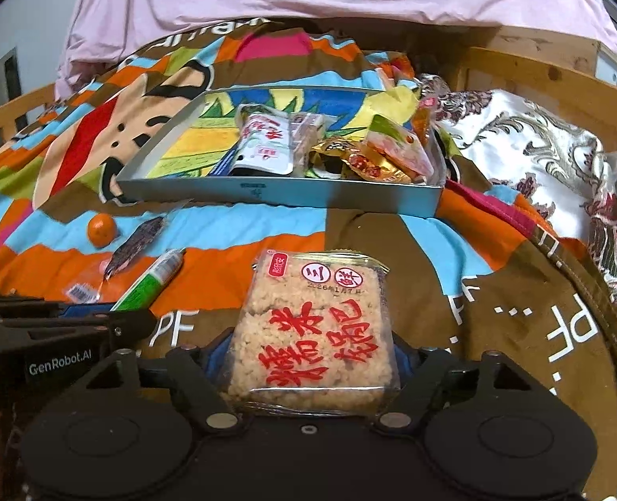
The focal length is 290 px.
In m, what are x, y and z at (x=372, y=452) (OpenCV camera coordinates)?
(0.012, 0.038, 0.045)

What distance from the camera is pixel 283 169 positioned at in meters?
0.260

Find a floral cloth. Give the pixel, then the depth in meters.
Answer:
(523, 149), 0.237 meters

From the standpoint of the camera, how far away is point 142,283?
0.585 feet

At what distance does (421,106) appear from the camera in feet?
0.900

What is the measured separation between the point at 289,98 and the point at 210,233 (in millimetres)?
294

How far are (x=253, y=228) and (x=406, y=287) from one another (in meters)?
0.127

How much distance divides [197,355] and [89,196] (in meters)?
0.335

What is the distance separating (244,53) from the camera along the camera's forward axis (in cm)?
46.7

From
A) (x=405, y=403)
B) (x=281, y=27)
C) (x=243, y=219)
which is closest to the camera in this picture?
(x=405, y=403)

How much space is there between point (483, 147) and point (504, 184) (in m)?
0.073

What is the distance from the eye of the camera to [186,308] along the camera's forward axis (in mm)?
173

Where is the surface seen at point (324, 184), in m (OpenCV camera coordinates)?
(0.013, -0.056, 0.245)

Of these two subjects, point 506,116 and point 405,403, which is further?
point 506,116

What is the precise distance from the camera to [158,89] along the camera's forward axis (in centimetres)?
41.9

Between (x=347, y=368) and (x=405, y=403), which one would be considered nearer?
(x=405, y=403)

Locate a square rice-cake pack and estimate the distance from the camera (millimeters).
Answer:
[314,328], 117 millimeters

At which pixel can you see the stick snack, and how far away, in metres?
(151,284), 0.181 metres

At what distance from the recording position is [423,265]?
19.1cm

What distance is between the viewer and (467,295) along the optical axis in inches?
6.00
